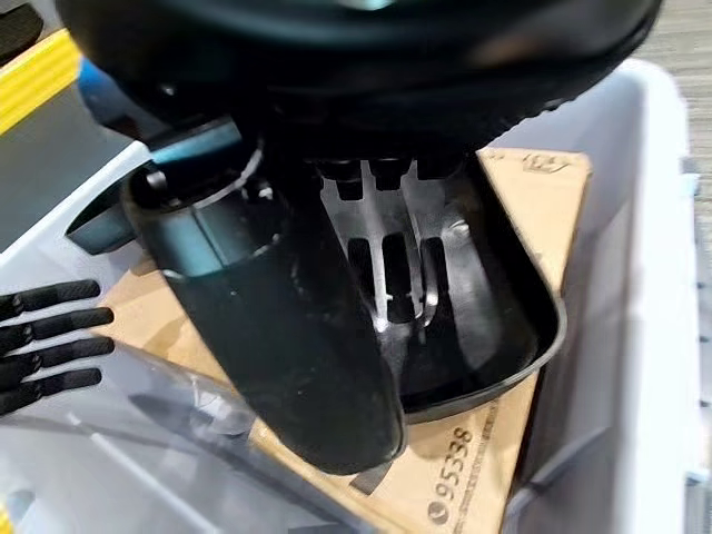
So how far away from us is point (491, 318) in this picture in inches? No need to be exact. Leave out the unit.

6

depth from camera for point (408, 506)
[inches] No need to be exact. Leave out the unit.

6

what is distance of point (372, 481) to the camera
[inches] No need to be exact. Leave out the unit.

6

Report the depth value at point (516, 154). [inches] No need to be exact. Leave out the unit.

11

